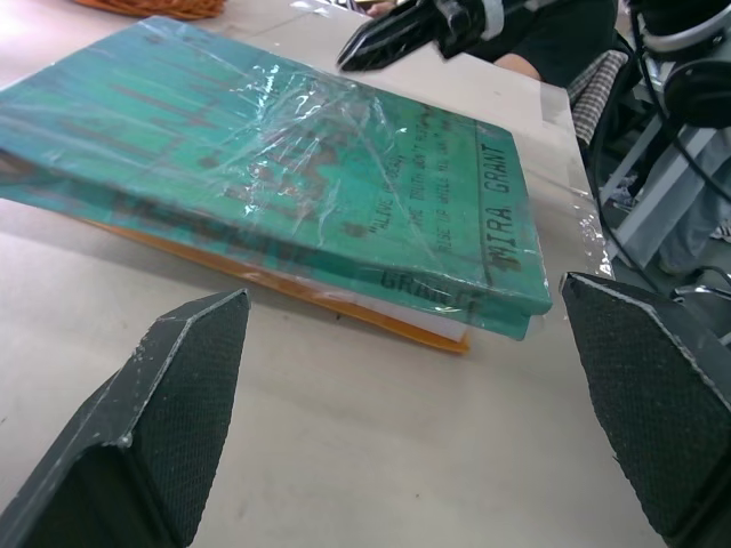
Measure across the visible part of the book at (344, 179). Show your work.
Actual span ≈ 25.1 cm
Edge pixels: (11, 87), (535, 232)
Apparent span = √((535 − 11)² + (232 − 87)²) = 544 px
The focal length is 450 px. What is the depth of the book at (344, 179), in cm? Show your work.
Distance from the camera = focal length × actual span ÷ apparent span = 450 × 25.1 ÷ 544 = 20.8 cm
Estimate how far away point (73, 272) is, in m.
0.200
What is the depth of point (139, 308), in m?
0.196
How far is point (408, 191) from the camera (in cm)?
22.6
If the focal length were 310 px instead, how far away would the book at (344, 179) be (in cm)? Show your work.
Distance from the camera = focal length × actual span ÷ apparent span = 310 × 25.1 ÷ 544 = 14.3 cm
